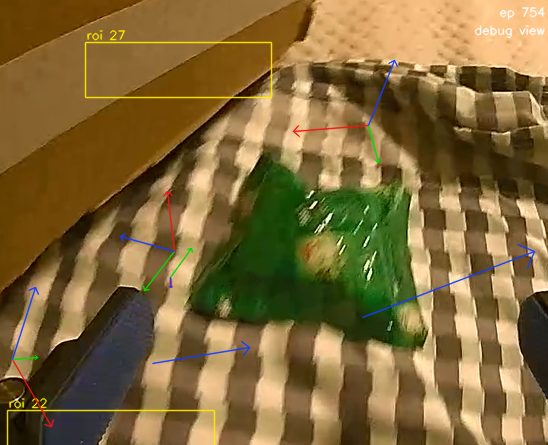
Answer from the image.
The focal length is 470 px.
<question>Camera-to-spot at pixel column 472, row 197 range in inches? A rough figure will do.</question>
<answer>8 inches</answer>
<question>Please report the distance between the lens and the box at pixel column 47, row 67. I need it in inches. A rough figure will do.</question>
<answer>3 inches</answer>
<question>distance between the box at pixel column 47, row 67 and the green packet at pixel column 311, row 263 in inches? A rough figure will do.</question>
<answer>4 inches</answer>
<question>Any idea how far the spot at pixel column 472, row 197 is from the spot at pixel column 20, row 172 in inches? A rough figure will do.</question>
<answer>7 inches</answer>
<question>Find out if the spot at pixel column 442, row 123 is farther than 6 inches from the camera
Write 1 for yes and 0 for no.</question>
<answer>1</answer>
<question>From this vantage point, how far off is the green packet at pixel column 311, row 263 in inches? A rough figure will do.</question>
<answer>6 inches</answer>
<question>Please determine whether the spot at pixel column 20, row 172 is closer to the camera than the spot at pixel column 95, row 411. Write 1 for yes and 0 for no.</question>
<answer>0</answer>
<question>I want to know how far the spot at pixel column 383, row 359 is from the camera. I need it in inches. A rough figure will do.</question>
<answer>6 inches</answer>
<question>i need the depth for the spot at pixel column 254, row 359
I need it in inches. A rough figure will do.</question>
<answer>6 inches</answer>
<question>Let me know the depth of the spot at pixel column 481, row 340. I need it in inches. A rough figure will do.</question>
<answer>6 inches</answer>
